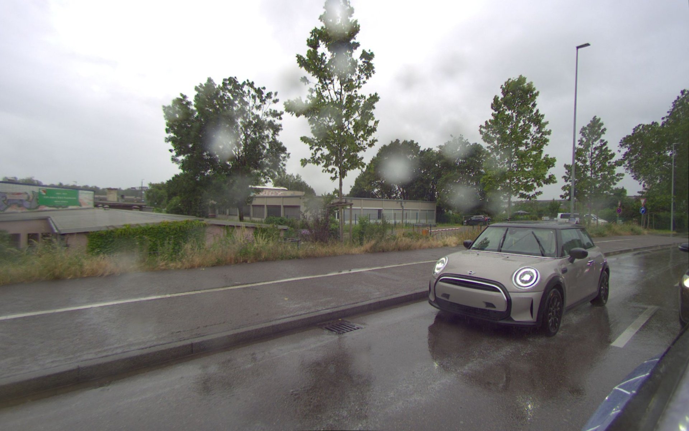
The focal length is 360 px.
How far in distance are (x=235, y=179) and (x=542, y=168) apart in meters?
24.3

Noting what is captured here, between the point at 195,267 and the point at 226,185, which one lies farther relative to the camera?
the point at 226,185

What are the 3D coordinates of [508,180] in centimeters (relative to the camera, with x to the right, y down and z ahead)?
(991, -174, 2090)

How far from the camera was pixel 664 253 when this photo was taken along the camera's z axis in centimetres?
1522

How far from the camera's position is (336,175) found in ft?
42.3

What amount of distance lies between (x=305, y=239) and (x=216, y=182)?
23.1 meters

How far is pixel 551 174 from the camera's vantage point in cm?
1928

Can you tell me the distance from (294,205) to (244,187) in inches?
528

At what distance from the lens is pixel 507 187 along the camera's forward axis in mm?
19759

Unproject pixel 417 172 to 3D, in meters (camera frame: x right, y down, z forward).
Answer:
(15.53, -7.40, 71.21)

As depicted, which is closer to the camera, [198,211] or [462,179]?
[198,211]

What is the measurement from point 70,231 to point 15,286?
12.0 metres

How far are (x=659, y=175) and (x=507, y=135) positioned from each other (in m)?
43.1

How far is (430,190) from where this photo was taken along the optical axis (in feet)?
244

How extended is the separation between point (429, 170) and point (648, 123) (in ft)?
107

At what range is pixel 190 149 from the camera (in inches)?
1407

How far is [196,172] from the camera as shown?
31285 mm

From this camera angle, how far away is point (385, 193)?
255 feet

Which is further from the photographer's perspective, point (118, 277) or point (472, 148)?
point (472, 148)

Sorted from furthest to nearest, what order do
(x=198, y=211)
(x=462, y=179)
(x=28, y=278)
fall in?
1. (x=462, y=179)
2. (x=198, y=211)
3. (x=28, y=278)

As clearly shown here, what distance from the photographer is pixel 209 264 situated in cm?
809

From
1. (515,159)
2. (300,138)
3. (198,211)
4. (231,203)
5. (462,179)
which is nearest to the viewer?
(300,138)

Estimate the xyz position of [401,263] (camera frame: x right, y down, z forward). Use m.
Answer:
(1.59, 1.30, 9.31)
